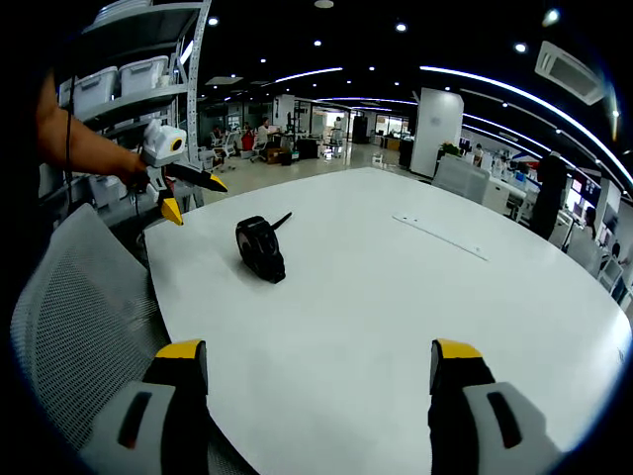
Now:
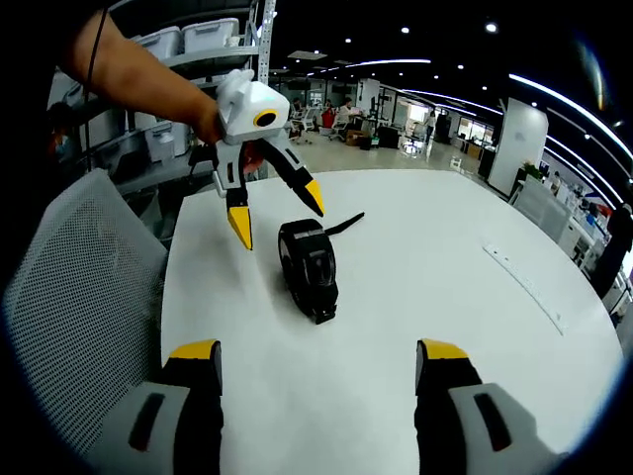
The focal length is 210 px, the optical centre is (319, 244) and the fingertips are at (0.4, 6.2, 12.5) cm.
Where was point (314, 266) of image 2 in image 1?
[264, 240]
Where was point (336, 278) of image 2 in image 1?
[280, 250]
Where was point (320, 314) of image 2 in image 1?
[276, 276]
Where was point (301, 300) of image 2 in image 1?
[260, 269]
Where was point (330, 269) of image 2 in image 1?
[275, 243]
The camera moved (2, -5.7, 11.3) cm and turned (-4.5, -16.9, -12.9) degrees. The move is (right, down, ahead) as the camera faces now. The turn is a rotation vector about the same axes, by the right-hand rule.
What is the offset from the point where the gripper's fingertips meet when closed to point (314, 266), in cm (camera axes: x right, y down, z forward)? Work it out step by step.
Match in image 1: (264, 240)
Lens distortion: small
Without the rotation = (264, 240) rotated by (4.5, 16.9, 12.9) degrees = (331, 219)
Shift in y = 219 - 266 = -47 px
Pixels from centre = 219 - 244 = -25 px
Depth = (focal length * move down - pixels from centre * move ahead) / shift = (210 * (-5.7) - (-25) * 11.3) / (-47) = (-1197 - (-282.5)) / (-47) = -914.5 / (-47) = 19.5 cm
Right of the camera = (x - centre x) * depth / focal length = (314 - 319) * 19.5 / 210 = -0.5 cm
Down from the camera = (y - centre y) * depth / focal length = (266 - 244) * 19.5 / 210 = 2.0 cm
Offset = (right, down, depth) - fingertips = (-0.5, 2.0, 19.5) - (0.4, 6.2, 12.5) = (-0.9, -4.2, 7.0) cm
Would the fingertips close on that exact spot? no
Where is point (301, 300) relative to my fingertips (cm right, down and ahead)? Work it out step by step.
Match in image 1: (260, 269)
Lens distortion: small
Without the rotation = (260, 269) rotated by (4.5, 16.9, 12.9) degrees = (321, 245)
Shift in y = 245 - 300 = -55 px
Pixels from centre = 245 - 244 = 1 px
Depth = (focal length * move down - pixels from centre * move ahead) / shift = (210 * (-5.7) - 1 * 11.3) / (-55) = (-1197 - 11.3) / (-55) = -1208.3 / (-55) = 22.0 cm
Right of the camera ~ -2.0 cm
Down from the camera ~ 6.0 cm
Offset = (right, down, depth) - fingertips = (-2.0, 6.0, 22.0) - (0.4, 6.2, 12.5) = (-2.4, -0.2, 9.5) cm
Would the fingertips close on that exact spot? no
